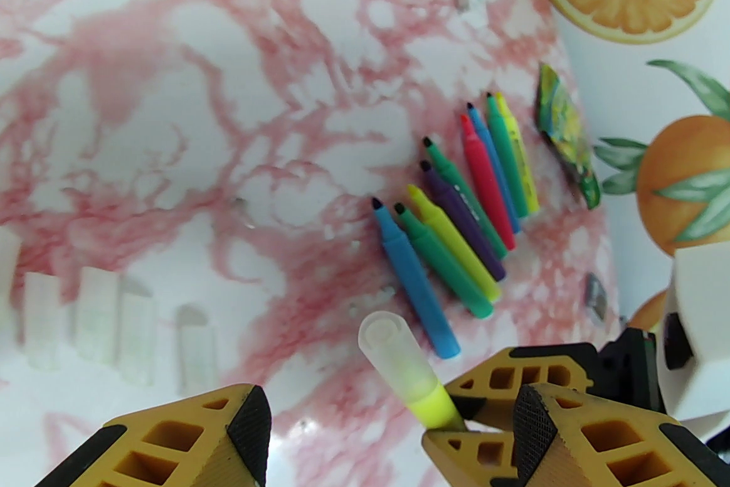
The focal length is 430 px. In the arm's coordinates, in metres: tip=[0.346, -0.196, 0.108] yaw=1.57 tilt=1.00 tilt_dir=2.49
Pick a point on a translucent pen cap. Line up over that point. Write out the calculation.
Translucent pen cap: at (389, 344)
Going straight down, the gripper lands at: (201, 350)
Offset right in the picture ≈ 0.024 m
Offset up in the picture ≈ 0.010 m
Picture right, in the arm's axes = (cos(yaw), sin(yaw)) = (cos(1.57), sin(1.57)) = (0.001, 1.000)
Picture up, in the arm's axes = (-sin(yaw), cos(yaw)) = (-1.000, 0.001)
Move = offset right × picture right + offset up × picture up = 0.024 × (0.001, 1.000) + 0.010 × (-1.000, 0.001) = (-0.010, 0.024) m
New position = tip + move = (0.346, -0.196) + (-0.010, 0.024) = (0.336, -0.172) m
Length of the move = √((-0.010)² + 0.024²) = 0.026 m
Lined up before moving (within 0.02 m)? 0.026 ≥ 0.02, so no
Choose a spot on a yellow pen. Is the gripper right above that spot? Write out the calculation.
Yellow pen: at (433, 216)
Going straight down, the gripper lands at: (201, 350)
Offset right in the picture ≈ 0.147 m
Offset up in the picture ≈ 0.080 m
Picture right, in the arm's axes = (cos(yaw), sin(yaw)) = (cos(1.57), sin(1.57)) = (0.001, 1.000)
Picture up, in the arm's axes = (-sin(yaw), cos(yaw)) = (-1.000, 0.001)
Move = offset right × picture right + offset up × picture up = 0.147 × (0.001, 1.000) + 0.080 × (-1.000, 0.001) = (-0.080, 0.147) m
New position = tip + move = (0.346, -0.196) + (-0.080, 0.147) = (0.266, -0.049) m
Length of the move = √((-0.080)² + 0.147²) = 0.167 m
Lined up (within 0.02 m)? 0.167 ≥ 0.02, so no
